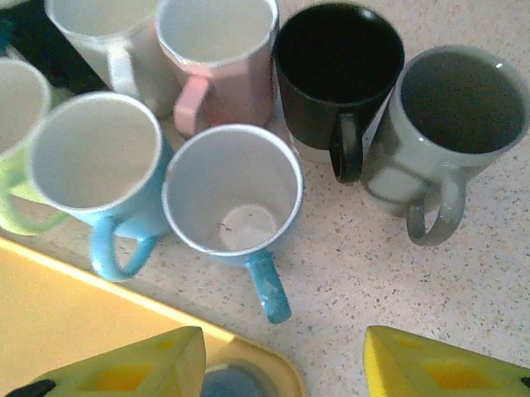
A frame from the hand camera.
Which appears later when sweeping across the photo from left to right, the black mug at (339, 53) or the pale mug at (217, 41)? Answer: the black mug
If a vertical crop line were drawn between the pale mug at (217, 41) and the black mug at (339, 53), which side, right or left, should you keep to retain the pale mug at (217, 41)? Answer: left
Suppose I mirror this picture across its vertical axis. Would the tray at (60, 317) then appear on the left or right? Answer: right
